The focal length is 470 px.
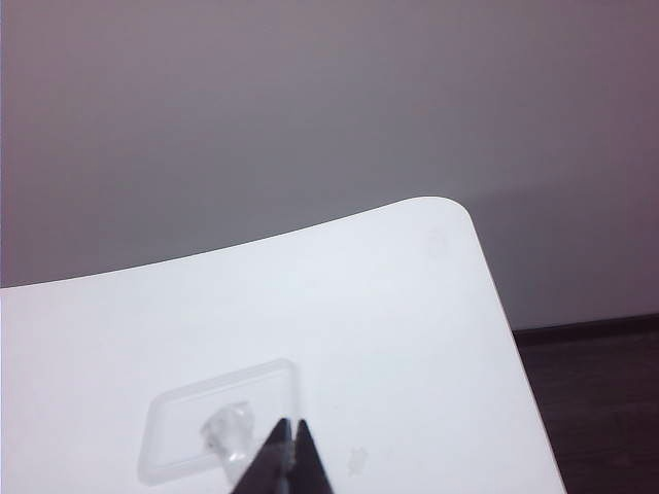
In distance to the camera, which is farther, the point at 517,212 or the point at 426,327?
the point at 517,212

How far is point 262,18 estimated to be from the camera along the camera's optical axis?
0.654 metres

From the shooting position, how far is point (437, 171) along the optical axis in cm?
80.3

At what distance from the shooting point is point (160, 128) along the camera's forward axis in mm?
765

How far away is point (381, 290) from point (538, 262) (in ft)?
2.177

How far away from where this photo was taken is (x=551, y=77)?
2.278 feet

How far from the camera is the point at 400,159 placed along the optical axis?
0.789m

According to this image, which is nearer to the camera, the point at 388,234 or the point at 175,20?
the point at 388,234

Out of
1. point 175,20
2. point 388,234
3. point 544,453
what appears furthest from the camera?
point 175,20

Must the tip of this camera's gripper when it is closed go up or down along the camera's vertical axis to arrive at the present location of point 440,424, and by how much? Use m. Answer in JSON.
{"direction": "down", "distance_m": 0.074}

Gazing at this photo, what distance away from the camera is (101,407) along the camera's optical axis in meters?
0.373

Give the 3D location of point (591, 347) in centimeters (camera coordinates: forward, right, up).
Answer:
(114.0, 62.0, -24.7)

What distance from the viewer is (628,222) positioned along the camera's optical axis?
34.21 inches

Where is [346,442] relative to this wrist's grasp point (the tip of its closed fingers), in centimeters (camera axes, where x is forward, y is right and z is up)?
(20.3, 1.6, -8.8)

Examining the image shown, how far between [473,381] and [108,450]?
262 millimetres

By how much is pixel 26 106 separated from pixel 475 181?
0.748 m

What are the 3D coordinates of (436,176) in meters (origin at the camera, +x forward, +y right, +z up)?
(0.810, 0.174, 0.120)

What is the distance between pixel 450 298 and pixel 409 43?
0.449 meters

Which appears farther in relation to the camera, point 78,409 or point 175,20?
point 175,20

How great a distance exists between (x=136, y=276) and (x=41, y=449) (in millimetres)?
195

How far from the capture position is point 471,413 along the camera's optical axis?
0.293m

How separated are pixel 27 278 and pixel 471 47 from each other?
39.20 inches

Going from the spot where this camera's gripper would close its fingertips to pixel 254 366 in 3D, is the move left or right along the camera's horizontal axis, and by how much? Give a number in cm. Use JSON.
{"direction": "left", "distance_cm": 5.4}

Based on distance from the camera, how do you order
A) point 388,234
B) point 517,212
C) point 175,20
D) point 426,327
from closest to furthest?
point 426,327 < point 388,234 < point 175,20 < point 517,212

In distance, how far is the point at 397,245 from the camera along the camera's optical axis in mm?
435

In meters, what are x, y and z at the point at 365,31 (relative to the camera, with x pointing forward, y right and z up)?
(0.664, 0.042, 0.302)

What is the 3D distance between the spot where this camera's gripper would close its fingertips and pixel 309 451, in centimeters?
1.1
